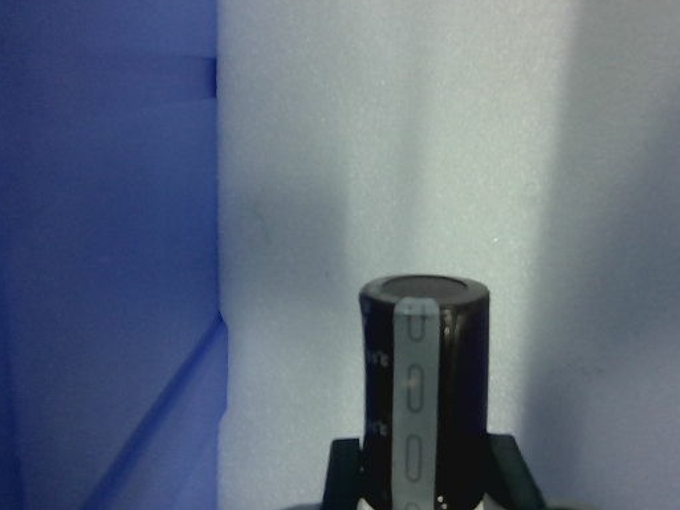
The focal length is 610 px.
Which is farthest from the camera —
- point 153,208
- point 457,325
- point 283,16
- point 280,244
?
point 280,244

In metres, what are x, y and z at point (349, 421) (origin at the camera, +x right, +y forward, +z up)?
(0.004, 0.241, -0.065)

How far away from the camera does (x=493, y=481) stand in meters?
0.132

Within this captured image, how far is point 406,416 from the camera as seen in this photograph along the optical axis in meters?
0.131

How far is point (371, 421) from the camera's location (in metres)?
0.137

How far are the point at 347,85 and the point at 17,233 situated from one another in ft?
0.424

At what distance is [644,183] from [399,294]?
125 millimetres

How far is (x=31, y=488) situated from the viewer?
0.376 ft

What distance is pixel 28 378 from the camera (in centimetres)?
11.1

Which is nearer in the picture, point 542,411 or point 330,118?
point 330,118

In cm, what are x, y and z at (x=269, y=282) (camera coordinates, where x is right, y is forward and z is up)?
(-2.6, 22.7, -1.0)

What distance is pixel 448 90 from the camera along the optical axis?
206 mm

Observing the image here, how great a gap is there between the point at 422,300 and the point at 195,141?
9.3 centimetres

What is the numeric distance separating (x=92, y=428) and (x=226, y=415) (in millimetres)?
113

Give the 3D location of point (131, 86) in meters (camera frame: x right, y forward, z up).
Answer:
(-0.046, 0.137, 0.037)

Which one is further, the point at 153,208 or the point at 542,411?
the point at 542,411

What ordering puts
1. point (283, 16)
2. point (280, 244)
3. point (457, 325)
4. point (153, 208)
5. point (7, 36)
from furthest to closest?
point (280, 244) > point (283, 16) > point (153, 208) > point (457, 325) > point (7, 36)

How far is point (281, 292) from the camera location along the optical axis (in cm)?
22.8

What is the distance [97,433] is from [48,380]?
2.4cm

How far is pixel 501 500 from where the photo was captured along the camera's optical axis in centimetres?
12.3

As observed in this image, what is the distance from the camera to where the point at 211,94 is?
20.3 cm

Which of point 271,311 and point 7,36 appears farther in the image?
point 271,311

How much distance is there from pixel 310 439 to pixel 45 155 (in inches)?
6.58
